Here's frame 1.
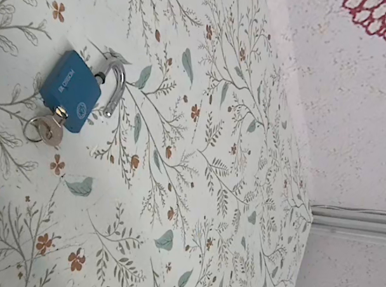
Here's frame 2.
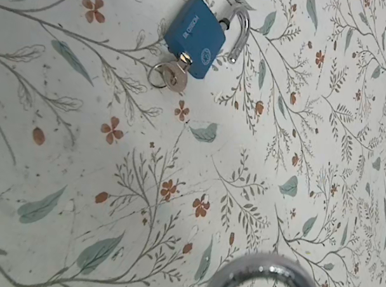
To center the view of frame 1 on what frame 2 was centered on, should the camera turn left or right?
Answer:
Left
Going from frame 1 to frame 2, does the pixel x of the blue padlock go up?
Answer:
Yes
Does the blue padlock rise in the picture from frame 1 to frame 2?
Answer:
Yes
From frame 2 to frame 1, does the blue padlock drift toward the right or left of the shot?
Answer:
Left
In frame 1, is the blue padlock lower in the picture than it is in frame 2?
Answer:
Yes
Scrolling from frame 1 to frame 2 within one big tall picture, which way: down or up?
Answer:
Down
